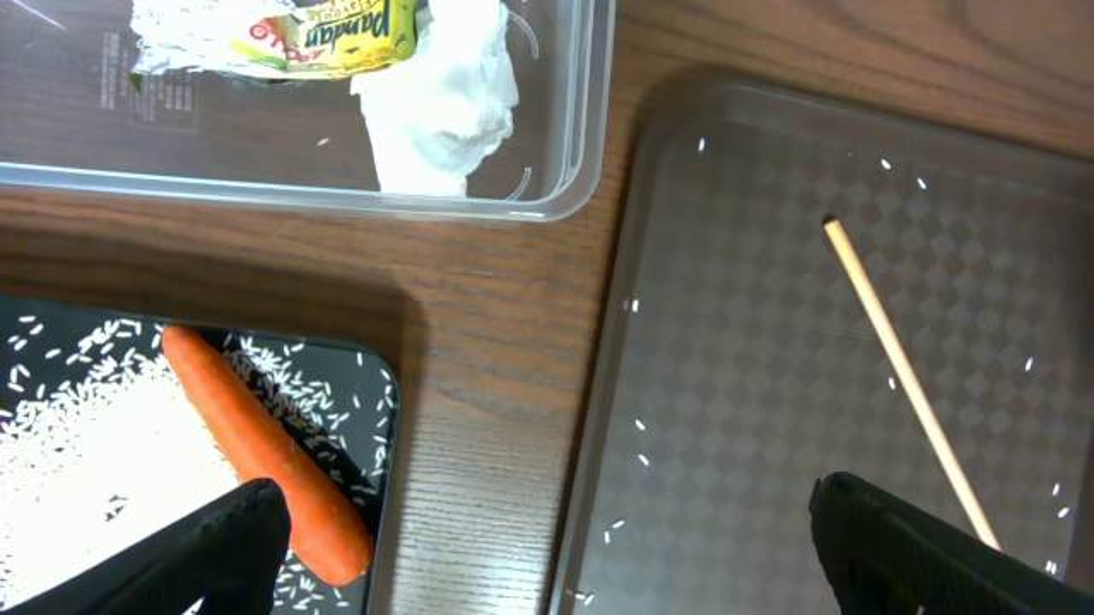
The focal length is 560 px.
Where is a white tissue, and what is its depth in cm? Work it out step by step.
Position in the image: (438, 99)
Endpoints: (361, 98), (517, 98)
Apparent span = 517 − 361 = 156 px
Actual span ≈ 7.0 cm
Depth = focal length × actual span ÷ apparent span = 560 × 7.0 ÷ 156 = 25.1 cm
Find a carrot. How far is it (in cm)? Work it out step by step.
Position in the image: (329, 540)
Endpoints: (171, 326), (358, 575)
Apparent span = √((358 − 171)² + (575 − 326)²) = 311 px
Actual span ≈ 14.0 cm
Depth = focal length × actual span ÷ apparent span = 560 × 14.0 ÷ 311 = 25.2 cm
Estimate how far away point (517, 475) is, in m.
0.280
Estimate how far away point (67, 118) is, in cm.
25.3
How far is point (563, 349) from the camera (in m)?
0.280
